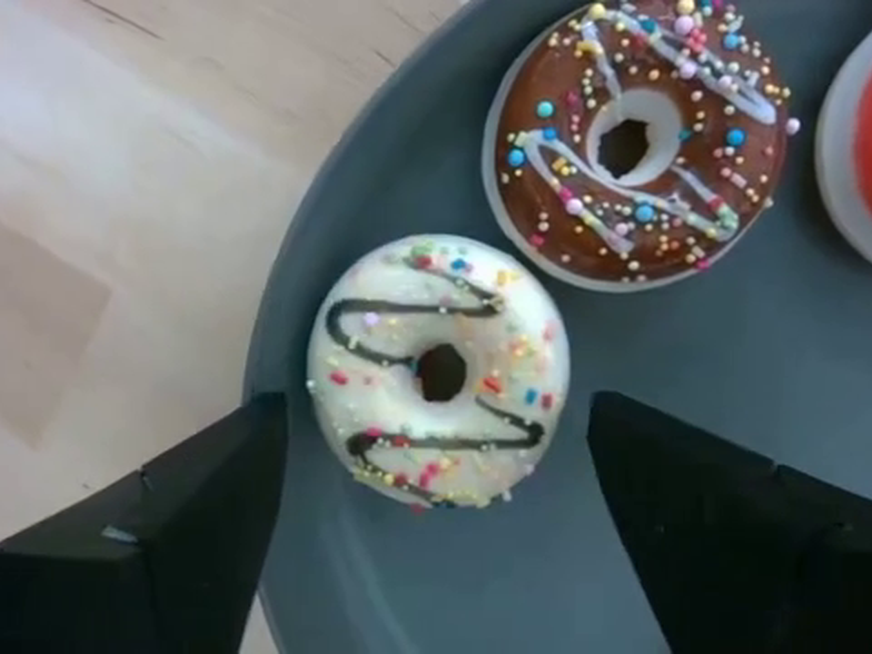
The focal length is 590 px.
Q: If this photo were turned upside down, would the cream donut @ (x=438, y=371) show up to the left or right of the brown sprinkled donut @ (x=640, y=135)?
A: Right.
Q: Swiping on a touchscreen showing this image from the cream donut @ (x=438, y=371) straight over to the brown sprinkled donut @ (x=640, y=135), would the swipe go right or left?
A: Right.
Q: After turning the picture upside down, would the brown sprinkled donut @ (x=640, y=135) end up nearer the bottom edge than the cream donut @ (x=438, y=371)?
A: Yes.
